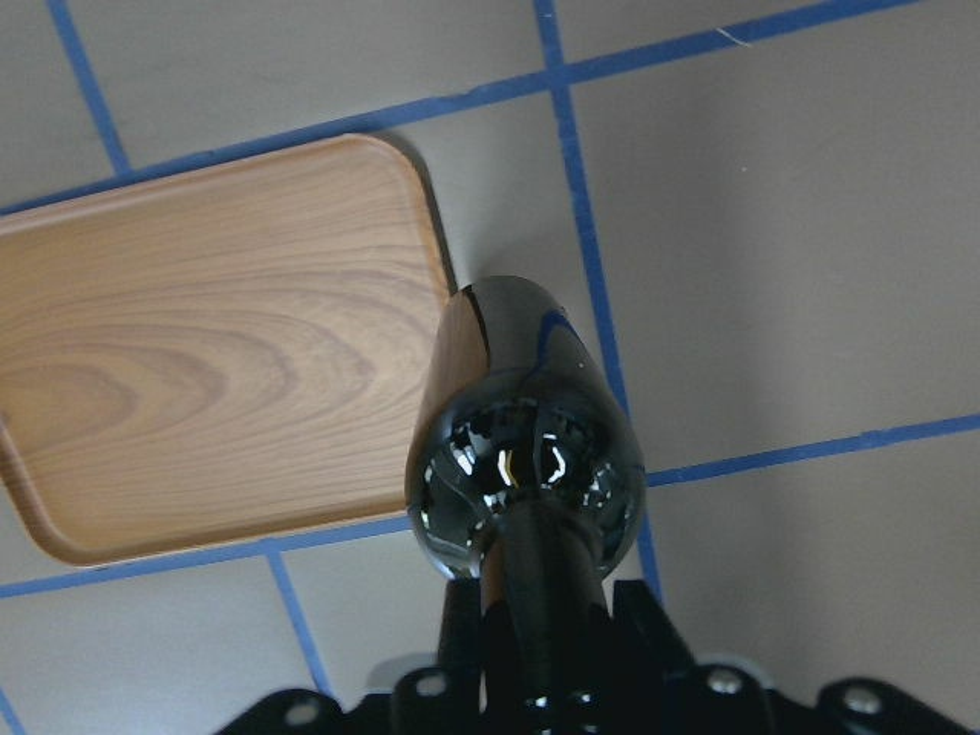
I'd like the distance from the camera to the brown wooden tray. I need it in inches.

17.0 inches

